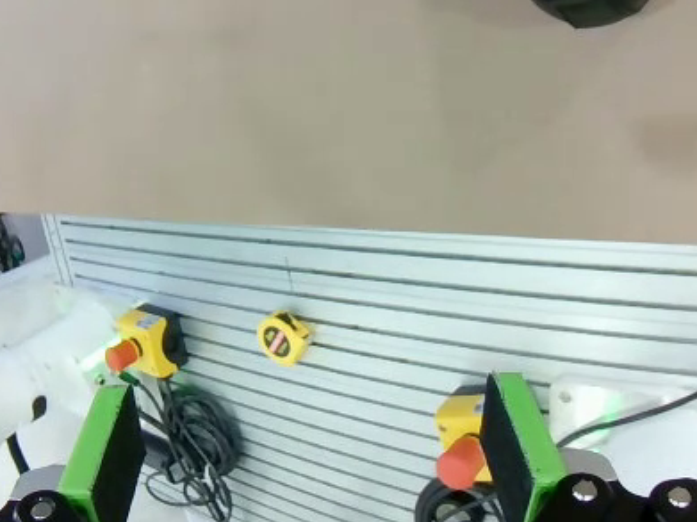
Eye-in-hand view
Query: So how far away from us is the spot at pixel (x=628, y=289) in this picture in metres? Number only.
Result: 0.50
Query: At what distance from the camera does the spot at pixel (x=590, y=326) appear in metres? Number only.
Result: 0.54
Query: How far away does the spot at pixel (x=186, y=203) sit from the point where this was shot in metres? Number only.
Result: 0.55
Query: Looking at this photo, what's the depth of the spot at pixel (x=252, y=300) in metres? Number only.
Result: 0.76
